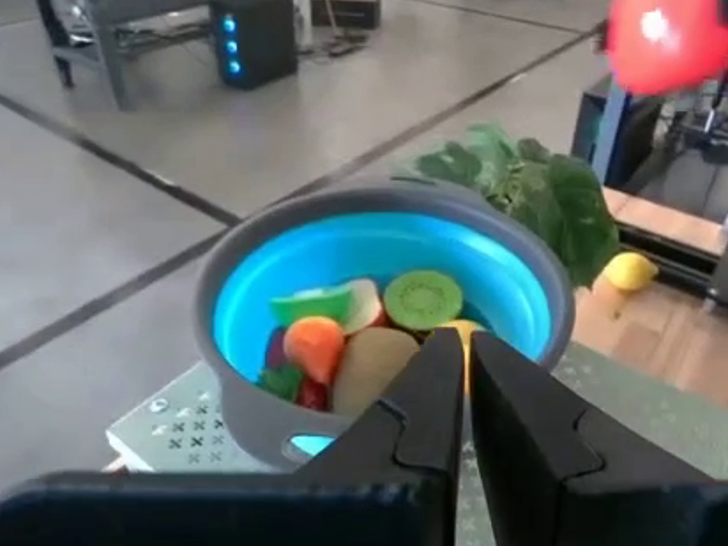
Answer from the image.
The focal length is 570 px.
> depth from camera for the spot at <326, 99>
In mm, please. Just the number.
3478
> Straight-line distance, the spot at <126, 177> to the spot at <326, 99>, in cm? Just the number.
131.1
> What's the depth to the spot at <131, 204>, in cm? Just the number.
251.0
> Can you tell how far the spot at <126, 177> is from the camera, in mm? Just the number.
2697
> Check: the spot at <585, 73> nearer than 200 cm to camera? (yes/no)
no
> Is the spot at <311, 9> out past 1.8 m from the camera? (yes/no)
yes
